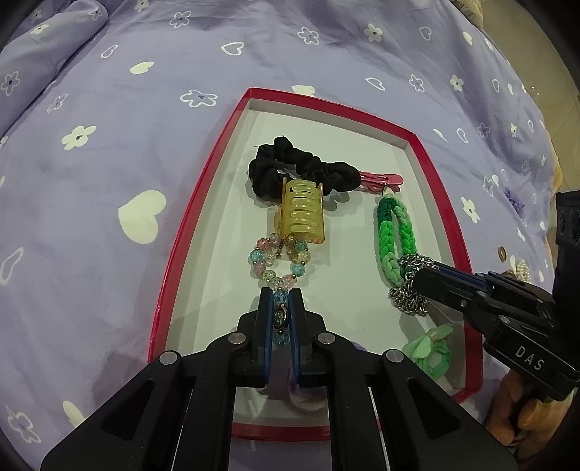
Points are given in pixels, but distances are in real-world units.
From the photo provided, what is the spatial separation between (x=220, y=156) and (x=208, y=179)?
2.7cm

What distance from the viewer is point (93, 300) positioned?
3.75 inches

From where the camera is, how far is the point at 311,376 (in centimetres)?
6.4

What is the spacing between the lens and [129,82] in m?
0.188

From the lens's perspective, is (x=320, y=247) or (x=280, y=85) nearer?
(x=320, y=247)

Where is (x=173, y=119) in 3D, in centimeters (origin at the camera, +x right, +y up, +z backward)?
(-10.2, 11.4, -17.5)

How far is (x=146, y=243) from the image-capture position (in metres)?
0.122

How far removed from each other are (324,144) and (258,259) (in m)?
0.144

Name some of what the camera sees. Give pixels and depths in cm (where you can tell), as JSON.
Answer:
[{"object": "red-rimmed white tray", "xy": [196, 232], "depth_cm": 13.2}, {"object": "black scrunchie", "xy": [290, 170]}, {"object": "pastel bead bracelet", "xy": [276, 261]}, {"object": "pink clip", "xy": [381, 179], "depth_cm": 18.3}]

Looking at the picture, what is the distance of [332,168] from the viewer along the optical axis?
16.4 centimetres

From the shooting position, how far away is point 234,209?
152mm

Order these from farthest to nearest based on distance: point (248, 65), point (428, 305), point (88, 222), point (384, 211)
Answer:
1. point (248, 65)
2. point (384, 211)
3. point (428, 305)
4. point (88, 222)

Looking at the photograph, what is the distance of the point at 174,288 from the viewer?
105 millimetres

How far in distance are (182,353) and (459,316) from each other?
0.187m

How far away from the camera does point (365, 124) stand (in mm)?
227

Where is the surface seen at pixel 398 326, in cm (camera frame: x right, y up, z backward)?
(8.3, -6.1, -13.1)

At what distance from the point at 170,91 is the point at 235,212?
18.3 centimetres
